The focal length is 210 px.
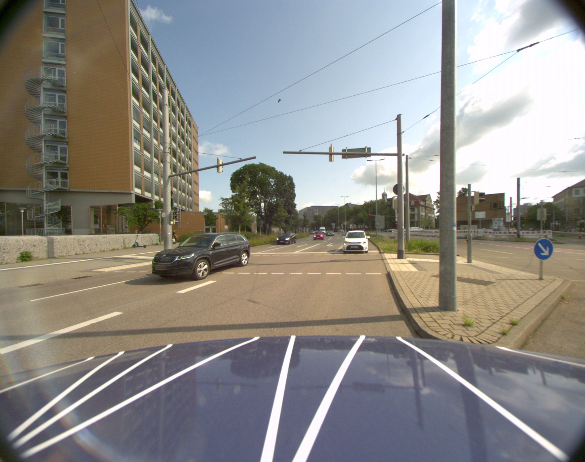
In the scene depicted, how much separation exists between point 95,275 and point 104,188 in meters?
29.0

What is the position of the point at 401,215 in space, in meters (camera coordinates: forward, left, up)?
(59.19, -31.08, 5.20)

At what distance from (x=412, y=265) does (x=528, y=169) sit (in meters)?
7.19

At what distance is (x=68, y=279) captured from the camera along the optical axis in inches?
337

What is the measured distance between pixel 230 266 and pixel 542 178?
8.64 m

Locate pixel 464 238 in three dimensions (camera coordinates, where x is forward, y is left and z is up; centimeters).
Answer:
(2625, -2181, -70)

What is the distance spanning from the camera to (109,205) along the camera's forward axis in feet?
118

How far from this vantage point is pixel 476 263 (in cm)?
939

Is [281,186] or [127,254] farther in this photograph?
[281,186]

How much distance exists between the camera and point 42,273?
9.42m

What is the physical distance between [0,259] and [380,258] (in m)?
19.8

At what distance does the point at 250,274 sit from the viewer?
851 cm

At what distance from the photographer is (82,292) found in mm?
6579

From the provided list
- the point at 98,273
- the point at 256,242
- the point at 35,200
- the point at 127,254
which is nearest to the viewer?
the point at 98,273

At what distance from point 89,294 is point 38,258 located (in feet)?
36.0

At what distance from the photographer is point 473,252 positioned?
13.6m

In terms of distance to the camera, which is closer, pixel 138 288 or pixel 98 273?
pixel 138 288

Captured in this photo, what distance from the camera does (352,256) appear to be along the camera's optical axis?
11.8m

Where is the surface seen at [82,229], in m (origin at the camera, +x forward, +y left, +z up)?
(29.73, 30.62, 0.51)

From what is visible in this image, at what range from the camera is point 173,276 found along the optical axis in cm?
649

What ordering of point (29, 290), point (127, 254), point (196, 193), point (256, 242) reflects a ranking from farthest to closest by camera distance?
point (196, 193)
point (256, 242)
point (127, 254)
point (29, 290)

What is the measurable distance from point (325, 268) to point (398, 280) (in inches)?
120

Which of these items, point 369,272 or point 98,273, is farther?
point 98,273
